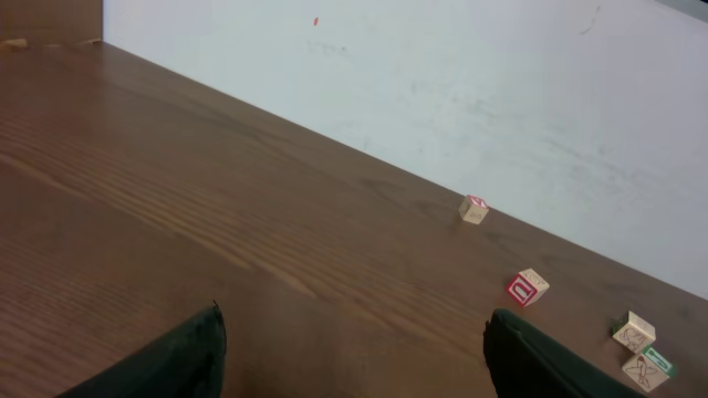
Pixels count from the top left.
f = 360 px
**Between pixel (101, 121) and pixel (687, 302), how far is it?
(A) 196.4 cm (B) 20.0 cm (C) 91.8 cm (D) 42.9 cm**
C

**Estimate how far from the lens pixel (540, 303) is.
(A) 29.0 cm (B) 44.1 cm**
B

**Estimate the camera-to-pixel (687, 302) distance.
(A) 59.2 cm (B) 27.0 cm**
A

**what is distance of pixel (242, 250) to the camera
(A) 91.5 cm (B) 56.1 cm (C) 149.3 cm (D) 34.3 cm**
D

